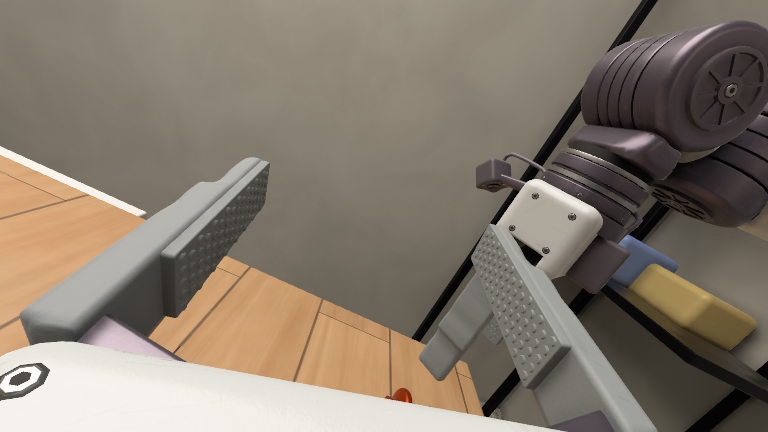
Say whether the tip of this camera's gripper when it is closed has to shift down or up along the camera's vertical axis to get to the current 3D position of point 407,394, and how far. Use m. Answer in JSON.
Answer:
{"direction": "down", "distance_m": 0.179}

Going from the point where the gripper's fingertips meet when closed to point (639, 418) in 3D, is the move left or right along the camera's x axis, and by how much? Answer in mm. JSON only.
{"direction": "right", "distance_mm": 62}

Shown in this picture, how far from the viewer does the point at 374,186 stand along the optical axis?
4.392 ft

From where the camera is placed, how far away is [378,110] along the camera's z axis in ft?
4.064

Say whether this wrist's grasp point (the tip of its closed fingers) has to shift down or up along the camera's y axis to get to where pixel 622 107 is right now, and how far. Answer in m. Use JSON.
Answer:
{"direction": "up", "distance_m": 0.068}

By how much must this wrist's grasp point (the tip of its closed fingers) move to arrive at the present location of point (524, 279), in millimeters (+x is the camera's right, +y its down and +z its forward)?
(54, 24, -34)

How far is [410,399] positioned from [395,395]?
26mm

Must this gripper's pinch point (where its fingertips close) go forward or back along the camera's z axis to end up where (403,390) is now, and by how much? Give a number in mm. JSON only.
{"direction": "forward", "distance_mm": 167}

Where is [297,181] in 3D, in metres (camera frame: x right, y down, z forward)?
(-0.377, -0.150, 1.334)

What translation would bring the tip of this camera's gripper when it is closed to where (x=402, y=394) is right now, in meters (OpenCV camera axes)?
(0.021, 0.182, 0.164)

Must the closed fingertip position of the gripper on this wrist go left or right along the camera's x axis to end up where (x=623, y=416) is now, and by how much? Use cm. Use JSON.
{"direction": "right", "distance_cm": 5.8}

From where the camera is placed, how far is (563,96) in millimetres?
1216

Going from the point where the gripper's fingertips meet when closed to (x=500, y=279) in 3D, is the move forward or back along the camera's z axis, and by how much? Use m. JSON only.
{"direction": "back", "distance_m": 0.020}

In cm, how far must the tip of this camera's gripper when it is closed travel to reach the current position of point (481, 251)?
5.3

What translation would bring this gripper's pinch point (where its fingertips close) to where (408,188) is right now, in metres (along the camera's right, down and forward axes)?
(0.110, -0.119, 1.194)

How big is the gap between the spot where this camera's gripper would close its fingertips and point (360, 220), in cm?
124.8

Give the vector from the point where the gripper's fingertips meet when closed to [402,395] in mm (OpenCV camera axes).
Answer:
(21, 182, 163)

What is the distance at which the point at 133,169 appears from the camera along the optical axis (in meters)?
1.324
